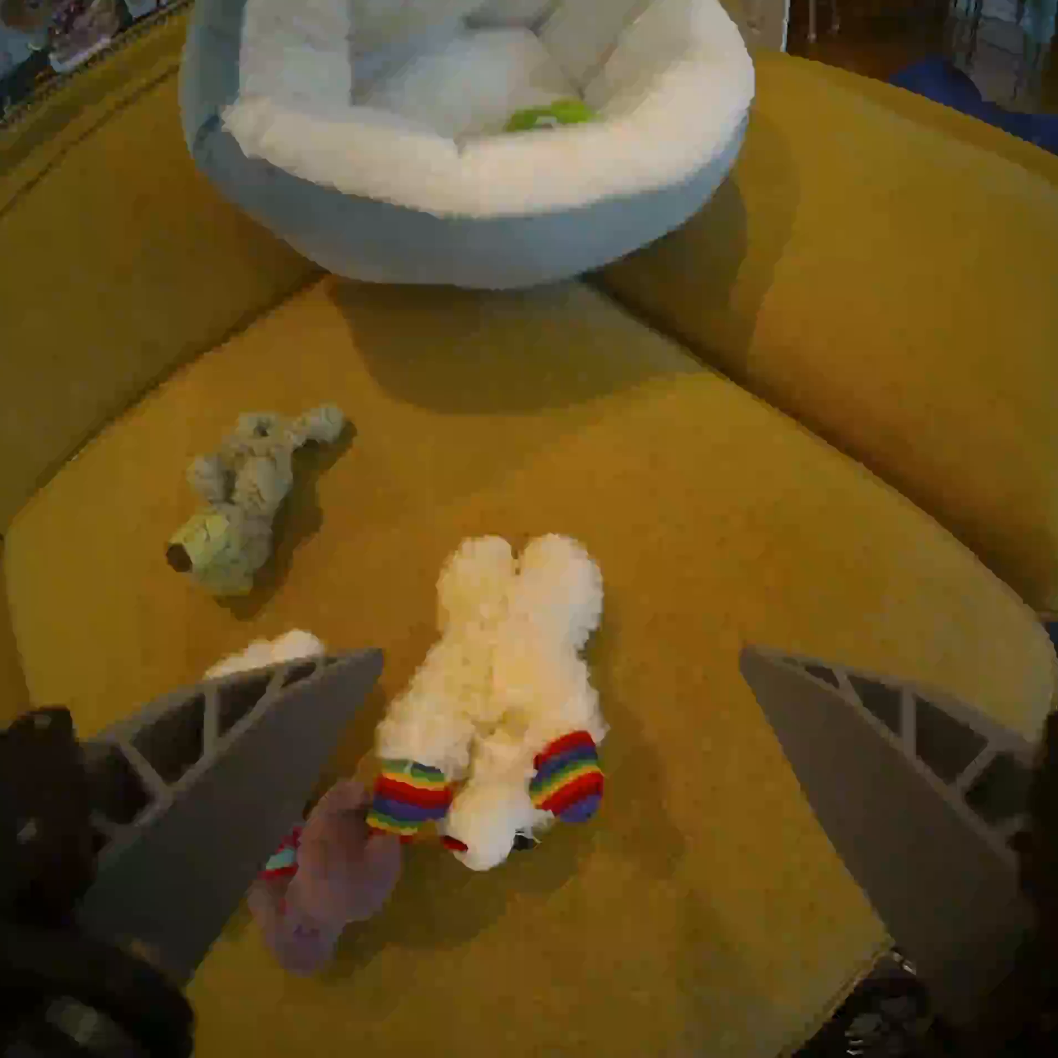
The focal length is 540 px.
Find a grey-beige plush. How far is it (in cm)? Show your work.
Position in the image: (249, 493)
Edges: (198, 456), (283, 506)
Size in the image = sqrt((283 - 198)^2 + (506 - 456)^2) = 99 px
Physical size: about 5.8 cm
Distance = focal length * physical size / size in the image = 540 * 5.8 / 99 = 31.6 cm
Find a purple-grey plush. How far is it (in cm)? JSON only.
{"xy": [329, 887], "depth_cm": 19.3}
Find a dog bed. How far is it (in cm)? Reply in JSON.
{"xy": [465, 230], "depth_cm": 29.7}
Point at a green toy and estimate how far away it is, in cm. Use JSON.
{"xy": [545, 114], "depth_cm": 39.3}
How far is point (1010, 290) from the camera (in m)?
0.40
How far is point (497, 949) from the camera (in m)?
0.23
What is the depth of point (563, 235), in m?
0.32
